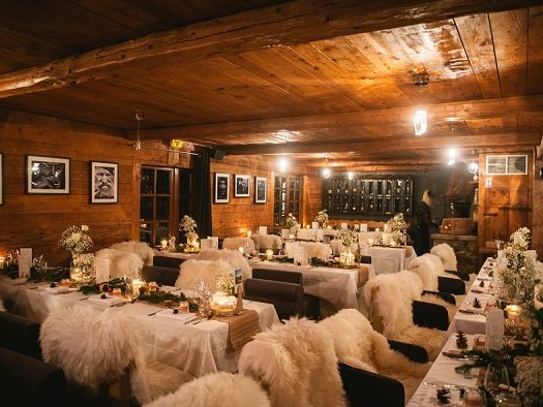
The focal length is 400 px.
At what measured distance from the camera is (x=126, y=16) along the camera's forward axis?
281 cm

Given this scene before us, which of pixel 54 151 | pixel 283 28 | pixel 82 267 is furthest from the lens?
pixel 54 151

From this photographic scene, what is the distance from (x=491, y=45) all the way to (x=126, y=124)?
562 centimetres

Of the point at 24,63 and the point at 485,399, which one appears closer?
the point at 485,399

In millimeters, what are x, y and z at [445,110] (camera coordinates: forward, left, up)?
(4808, -2081, 1121)

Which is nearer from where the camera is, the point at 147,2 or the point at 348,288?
the point at 147,2

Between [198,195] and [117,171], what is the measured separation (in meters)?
1.89

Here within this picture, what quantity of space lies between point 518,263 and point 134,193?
20.4 ft

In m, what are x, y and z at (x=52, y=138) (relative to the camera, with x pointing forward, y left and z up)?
(6.30, 3.37, 0.99)

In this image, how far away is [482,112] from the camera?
15.4ft

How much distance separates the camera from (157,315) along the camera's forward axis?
3.38 meters

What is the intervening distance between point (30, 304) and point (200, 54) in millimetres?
3224

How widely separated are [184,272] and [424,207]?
6825 mm

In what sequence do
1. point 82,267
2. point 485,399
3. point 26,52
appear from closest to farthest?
point 485,399
point 26,52
point 82,267

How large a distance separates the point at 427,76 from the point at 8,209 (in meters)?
5.70

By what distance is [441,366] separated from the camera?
2.40m

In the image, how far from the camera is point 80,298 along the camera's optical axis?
3.95 m

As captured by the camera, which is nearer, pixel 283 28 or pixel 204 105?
pixel 283 28

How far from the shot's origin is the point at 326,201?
50.2 feet

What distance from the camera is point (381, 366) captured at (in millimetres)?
3073

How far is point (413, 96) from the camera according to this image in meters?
4.62

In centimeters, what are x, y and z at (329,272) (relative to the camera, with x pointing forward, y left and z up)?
(551, -79, -94)

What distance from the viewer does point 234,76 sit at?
13.5 feet
